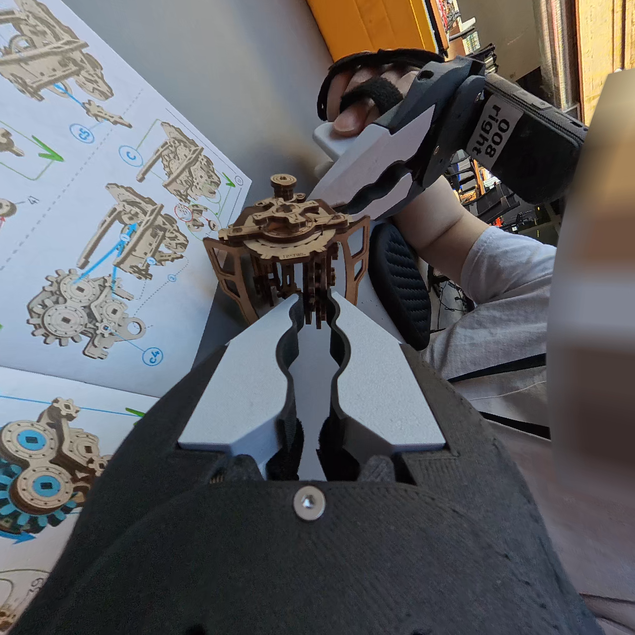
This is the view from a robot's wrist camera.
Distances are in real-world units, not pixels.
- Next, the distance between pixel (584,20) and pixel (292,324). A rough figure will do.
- 745 centimetres
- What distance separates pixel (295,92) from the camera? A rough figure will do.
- 26 centimetres
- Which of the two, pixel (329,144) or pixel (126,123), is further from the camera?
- pixel (329,144)
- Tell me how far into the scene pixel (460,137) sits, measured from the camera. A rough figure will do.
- 20 centimetres
